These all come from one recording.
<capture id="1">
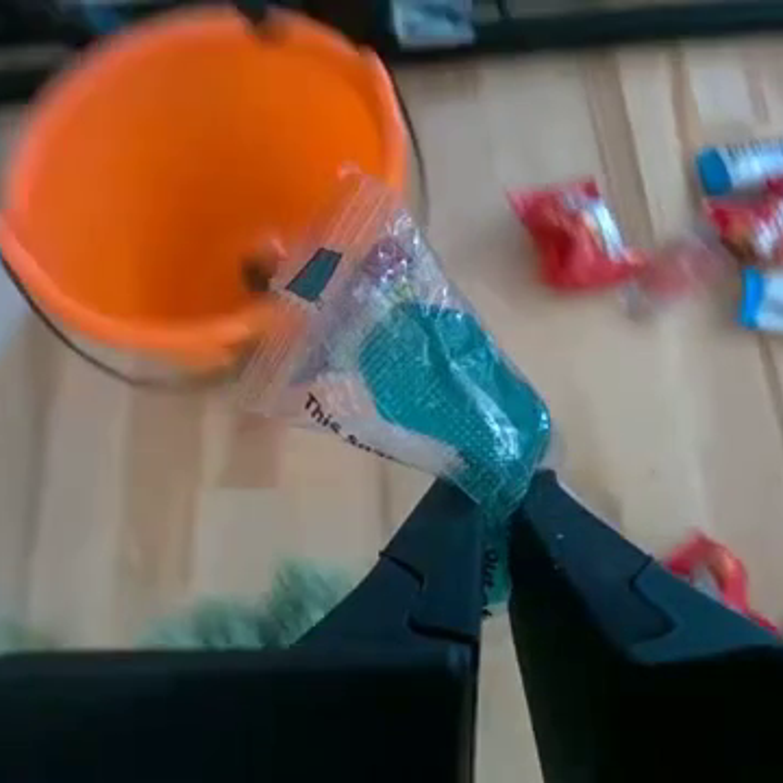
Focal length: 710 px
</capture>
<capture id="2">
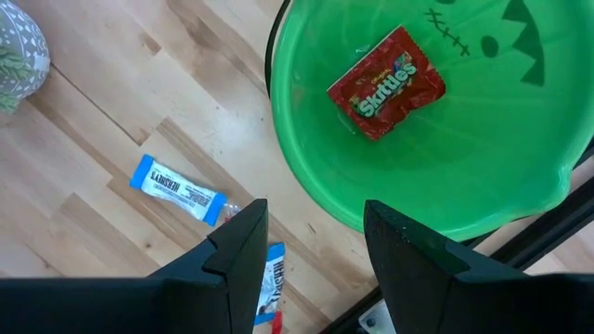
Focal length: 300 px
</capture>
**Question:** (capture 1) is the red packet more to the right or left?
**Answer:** right

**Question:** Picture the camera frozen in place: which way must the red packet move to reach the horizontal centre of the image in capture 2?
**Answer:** left

